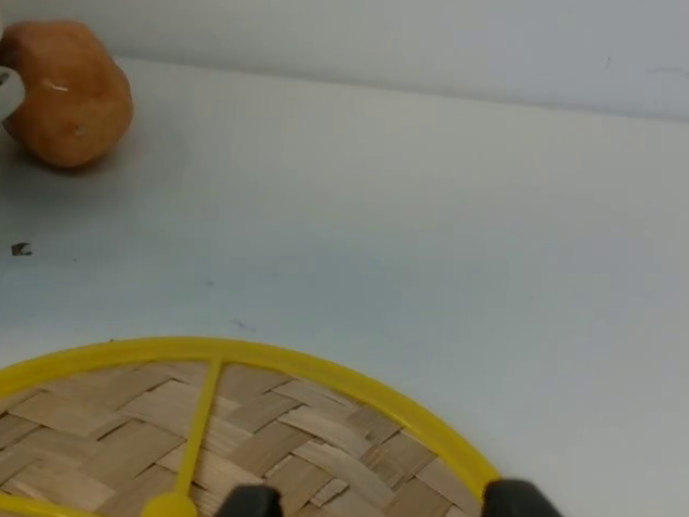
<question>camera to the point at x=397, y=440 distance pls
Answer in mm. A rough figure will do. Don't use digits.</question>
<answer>three hundred thirty-three millimetres</answer>
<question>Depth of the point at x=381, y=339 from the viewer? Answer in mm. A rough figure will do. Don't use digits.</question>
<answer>three hundred ninety-five millimetres</answer>
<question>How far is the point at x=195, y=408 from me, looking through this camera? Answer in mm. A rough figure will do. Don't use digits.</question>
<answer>three hundred thirty-three millimetres</answer>
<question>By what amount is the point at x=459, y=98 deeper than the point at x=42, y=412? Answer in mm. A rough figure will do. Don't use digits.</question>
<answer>two hundred seventy-four millimetres</answer>
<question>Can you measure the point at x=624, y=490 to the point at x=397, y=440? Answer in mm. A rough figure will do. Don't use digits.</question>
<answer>seventy-nine millimetres</answer>
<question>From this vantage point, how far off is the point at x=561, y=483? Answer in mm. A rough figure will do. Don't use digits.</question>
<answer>three hundred thirty-three millimetres</answer>
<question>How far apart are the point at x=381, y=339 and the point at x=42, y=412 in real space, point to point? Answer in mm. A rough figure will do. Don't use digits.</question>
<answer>one hundred thirty-five millimetres</answer>
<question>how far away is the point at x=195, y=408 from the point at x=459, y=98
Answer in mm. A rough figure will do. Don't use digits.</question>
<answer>three hundred thirty-one millimetres</answer>
